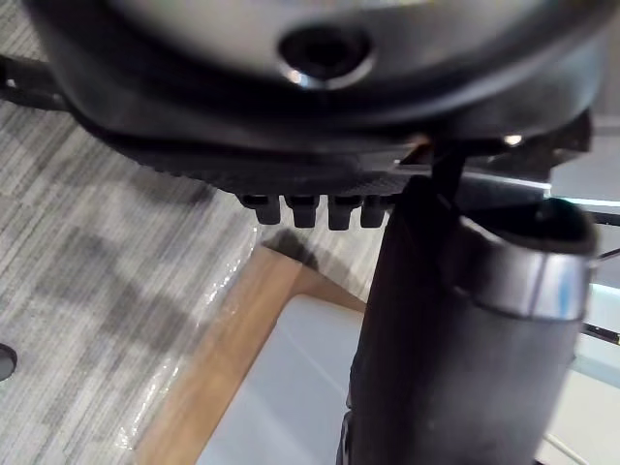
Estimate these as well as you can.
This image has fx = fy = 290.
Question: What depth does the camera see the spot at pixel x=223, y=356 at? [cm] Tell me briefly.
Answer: It's roughly 63.6 centimeters from the lens.

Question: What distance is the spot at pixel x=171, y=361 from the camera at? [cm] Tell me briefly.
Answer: Approximately 68.5 centimeters.

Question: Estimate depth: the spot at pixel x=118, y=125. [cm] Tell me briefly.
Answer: It's 4.8 centimeters away.

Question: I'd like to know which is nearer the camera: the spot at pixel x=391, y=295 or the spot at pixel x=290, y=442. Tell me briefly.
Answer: the spot at pixel x=391, y=295

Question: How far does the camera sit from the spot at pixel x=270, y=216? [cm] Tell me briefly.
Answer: It's roughly 11.8 centimeters from the lens.

